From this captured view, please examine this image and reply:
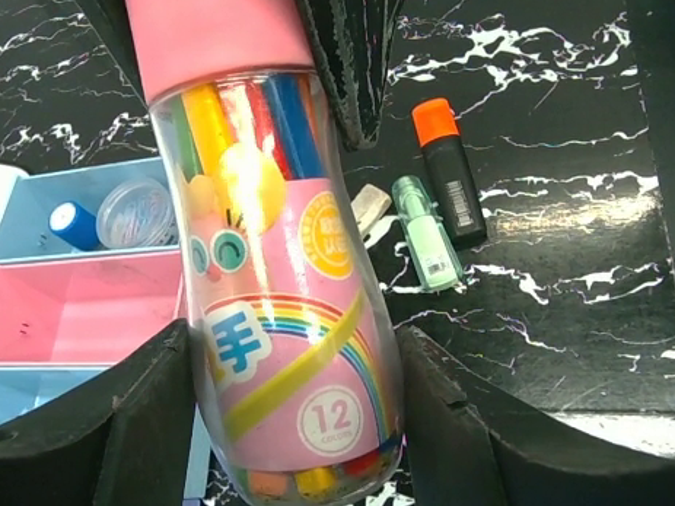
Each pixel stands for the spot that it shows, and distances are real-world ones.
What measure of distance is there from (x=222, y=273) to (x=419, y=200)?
28.1cm

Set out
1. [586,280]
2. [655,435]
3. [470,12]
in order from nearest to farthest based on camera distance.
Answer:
1. [655,435]
2. [586,280]
3. [470,12]

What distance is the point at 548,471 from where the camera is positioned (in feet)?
0.200

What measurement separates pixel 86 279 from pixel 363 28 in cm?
34.5

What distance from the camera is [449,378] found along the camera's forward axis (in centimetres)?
10.9

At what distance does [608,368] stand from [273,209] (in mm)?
273

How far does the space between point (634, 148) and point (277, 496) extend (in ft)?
1.110

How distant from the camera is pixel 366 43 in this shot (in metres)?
0.129

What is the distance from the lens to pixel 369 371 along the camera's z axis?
0.123 meters

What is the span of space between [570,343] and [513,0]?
268 millimetres

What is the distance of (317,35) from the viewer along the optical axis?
0.115 metres

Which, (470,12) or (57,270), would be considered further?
(470,12)

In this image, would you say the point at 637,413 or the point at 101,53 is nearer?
the point at 637,413

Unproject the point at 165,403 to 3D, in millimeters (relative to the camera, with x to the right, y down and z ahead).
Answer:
(-33, 28, 105)

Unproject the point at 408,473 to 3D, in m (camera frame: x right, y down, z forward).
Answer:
(0.042, 0.129, 0.330)

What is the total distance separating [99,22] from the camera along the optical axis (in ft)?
0.424

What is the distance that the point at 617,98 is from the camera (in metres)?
0.384

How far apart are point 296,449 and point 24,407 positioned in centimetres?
38.3

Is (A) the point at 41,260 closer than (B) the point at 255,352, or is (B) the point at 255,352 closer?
(B) the point at 255,352

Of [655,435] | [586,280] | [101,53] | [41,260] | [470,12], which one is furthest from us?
[101,53]

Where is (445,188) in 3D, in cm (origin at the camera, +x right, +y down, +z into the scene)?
(7.1, -4.2, 38.1)

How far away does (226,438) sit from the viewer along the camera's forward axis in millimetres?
125

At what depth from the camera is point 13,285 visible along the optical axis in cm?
41.1
